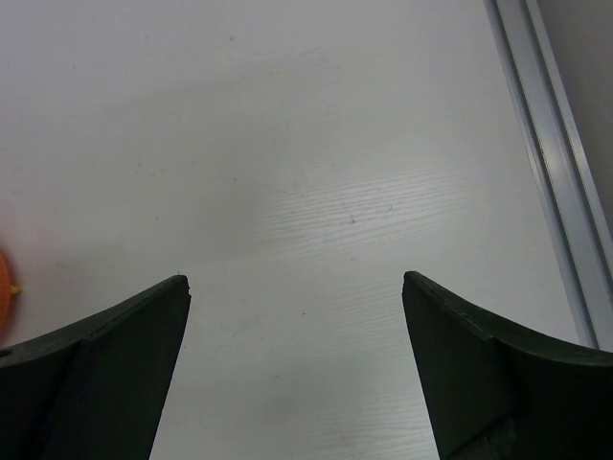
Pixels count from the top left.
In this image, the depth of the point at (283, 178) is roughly 14.8 in.
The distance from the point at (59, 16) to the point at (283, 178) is 12.4 in.
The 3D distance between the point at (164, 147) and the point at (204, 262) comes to 5.0 in.
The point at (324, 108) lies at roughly 15.0 in from the camera.
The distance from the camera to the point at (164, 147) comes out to 15.2 in.
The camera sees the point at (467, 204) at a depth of 14.2 in.
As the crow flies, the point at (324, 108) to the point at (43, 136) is 11.8 in.
